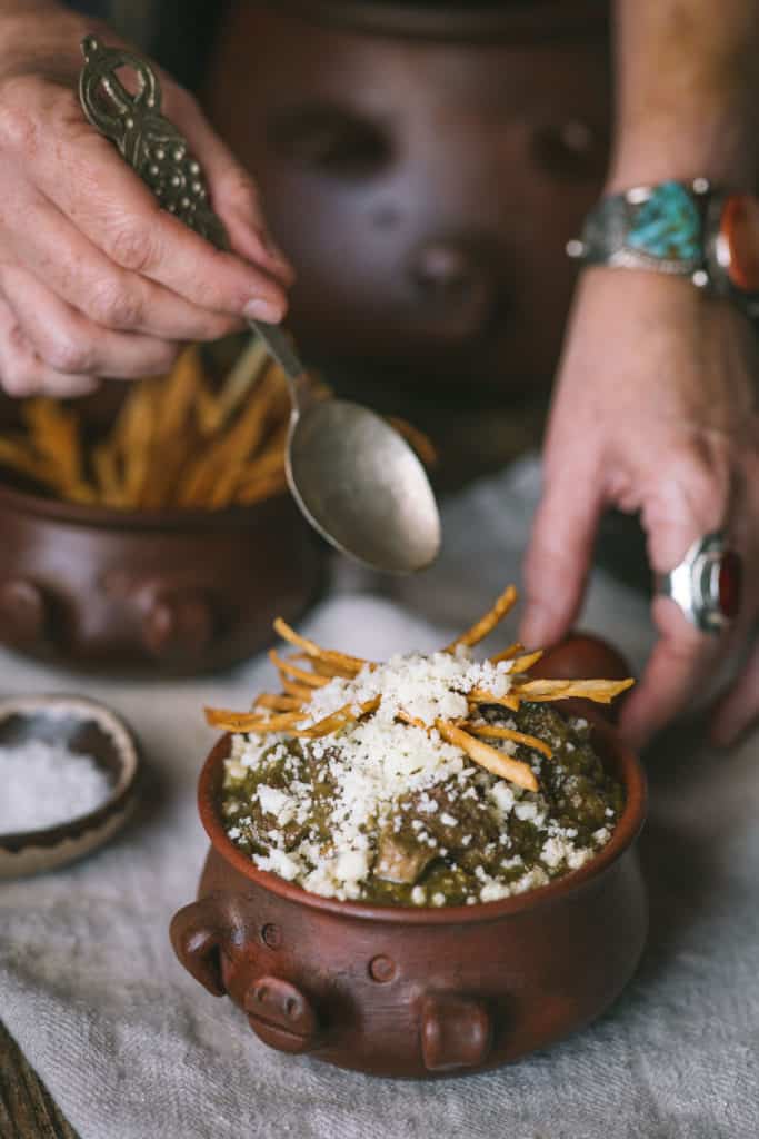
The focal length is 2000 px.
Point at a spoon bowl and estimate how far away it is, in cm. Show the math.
Pixel: (362, 486)
Endpoints: (305, 409), (423, 566)
Span in the image = sqrt((423 - 305)^2 + (566 - 409)^2) = 196 px
Actual span ≈ 6.2 cm
Depth = focal length * actual span / span in the image = 2000 * 6.2 / 196 = 63.3 cm
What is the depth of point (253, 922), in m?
0.511
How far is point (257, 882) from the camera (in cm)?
50.5
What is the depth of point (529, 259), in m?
0.813
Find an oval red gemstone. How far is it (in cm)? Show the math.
Pixel: (729, 583)
Endpoints: (729, 551), (729, 617)
Span in the image = 617 - 551 = 66 px
Actual span ≈ 2.1 cm
Depth = focal length * actual span / span in the image = 2000 * 2.1 / 66 = 63.6 cm
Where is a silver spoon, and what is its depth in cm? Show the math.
Pixel: (321, 432)
Endpoints: (85, 40), (417, 568)
Span in the image = sqrt((417 - 85)^2 + (568 - 40)^2) = 624 px
Actual span ≈ 19.6 cm
Depth = focal length * actual span / span in the image = 2000 * 19.6 / 624 = 62.8 cm
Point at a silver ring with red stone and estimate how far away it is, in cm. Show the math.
Pixel: (707, 583)
Endpoints: (703, 631), (711, 533)
Span in the image = sqrt((711 - 703)^2 + (631 - 533)^2) = 98 px
Actual span ≈ 3.1 cm
Depth = focal length * actual span / span in the image = 2000 * 3.1 / 98 = 63.3 cm
